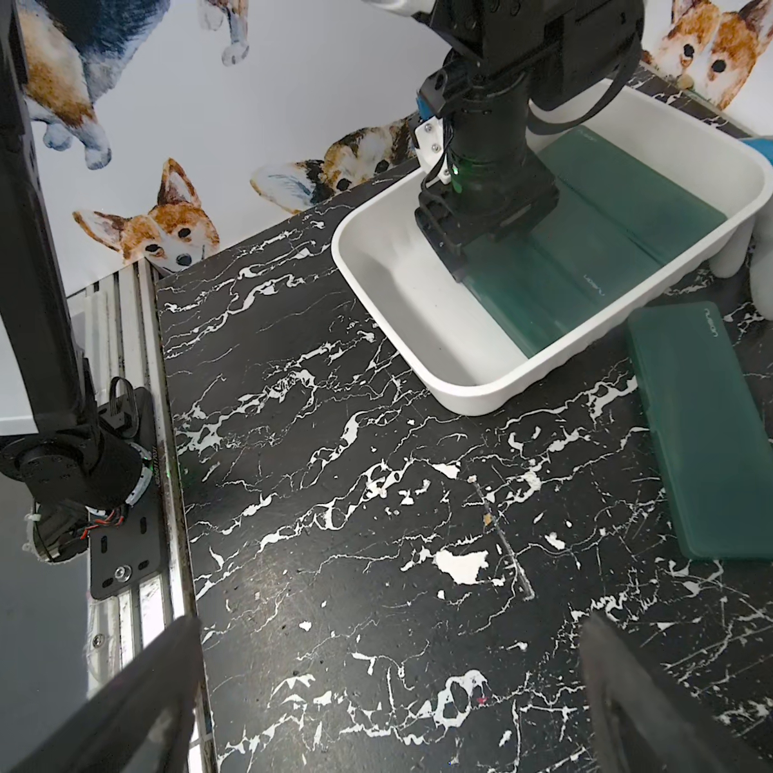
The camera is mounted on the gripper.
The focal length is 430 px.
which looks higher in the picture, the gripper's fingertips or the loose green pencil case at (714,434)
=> The loose green pencil case at (714,434).
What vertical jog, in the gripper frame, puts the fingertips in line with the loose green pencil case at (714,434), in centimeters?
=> Down: 8.4 centimeters.
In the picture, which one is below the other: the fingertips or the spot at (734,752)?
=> The spot at (734,752).
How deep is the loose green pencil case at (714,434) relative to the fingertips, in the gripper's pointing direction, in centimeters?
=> 21.6 centimeters.
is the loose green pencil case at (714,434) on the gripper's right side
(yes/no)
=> Yes.
